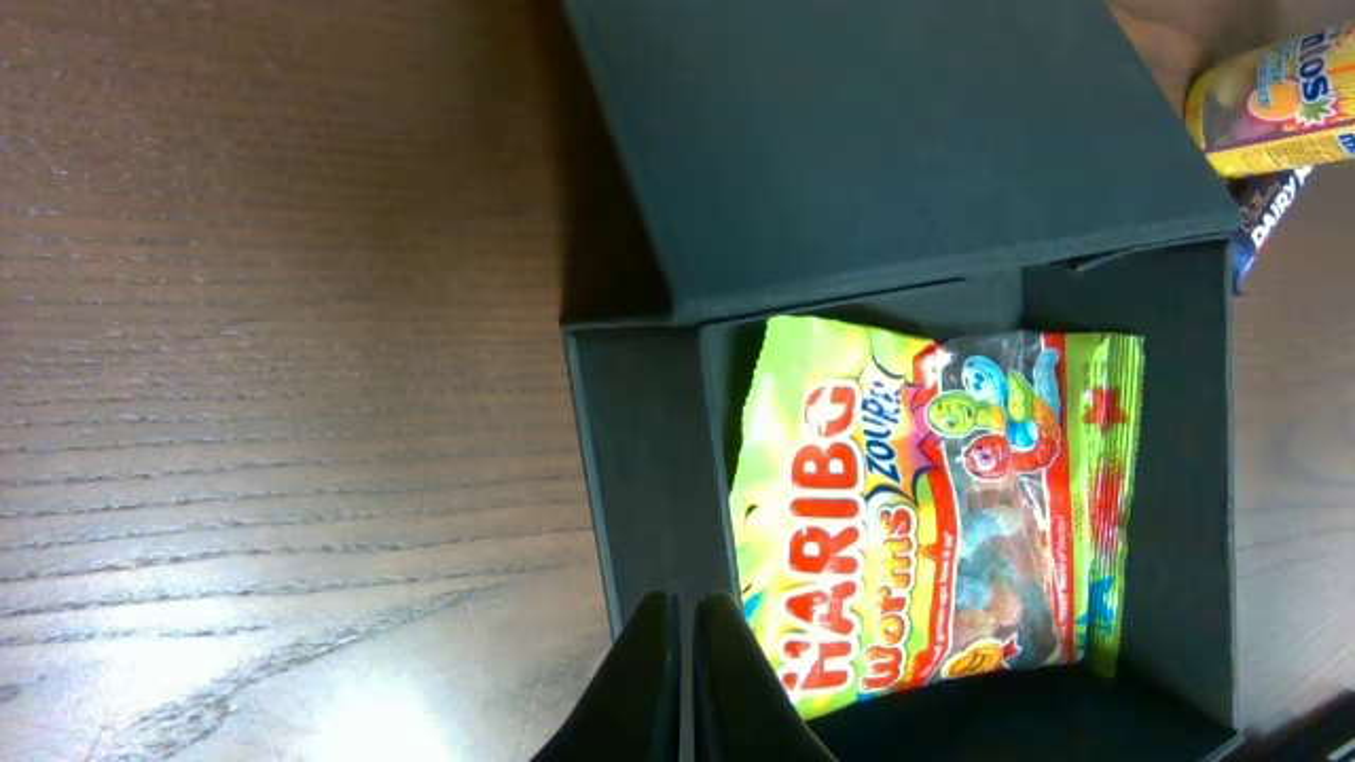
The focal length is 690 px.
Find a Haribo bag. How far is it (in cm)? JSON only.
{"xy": [928, 496], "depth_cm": 24.2}
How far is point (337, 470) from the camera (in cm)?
17.9
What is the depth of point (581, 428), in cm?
20.7
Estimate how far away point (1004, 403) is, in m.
0.26
